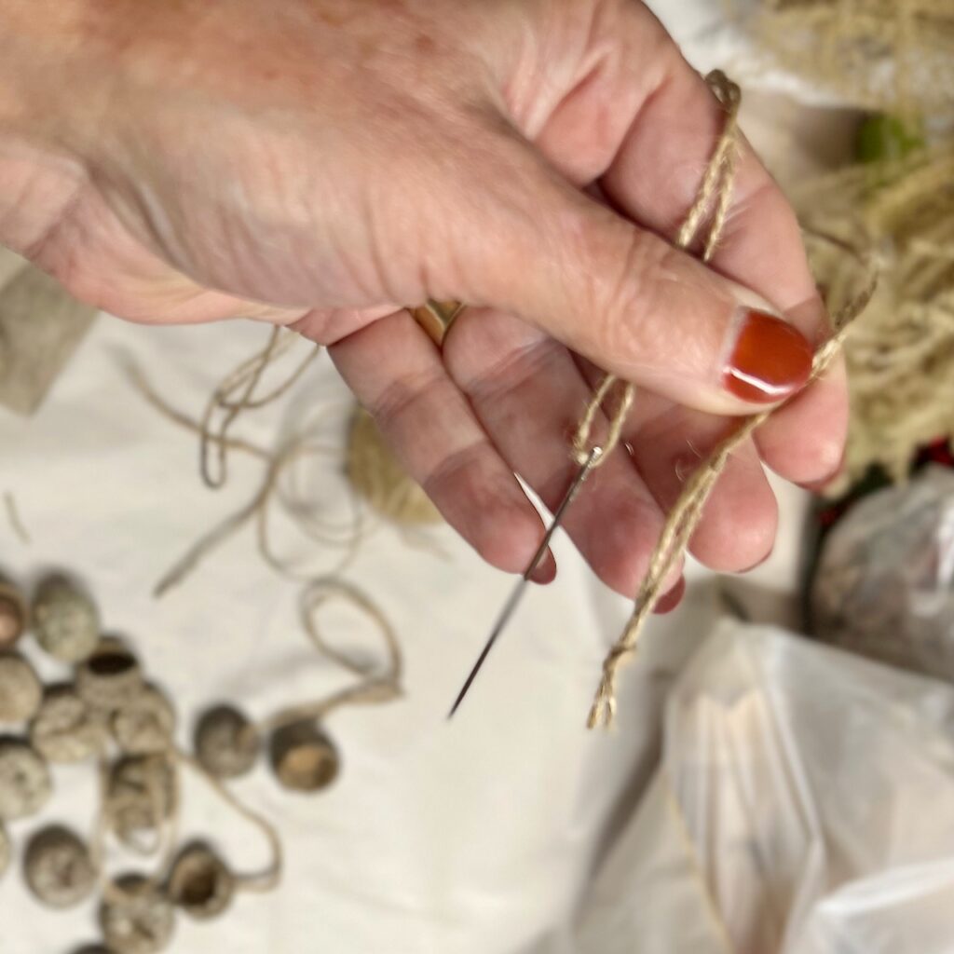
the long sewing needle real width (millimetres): 1
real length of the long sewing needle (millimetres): 55
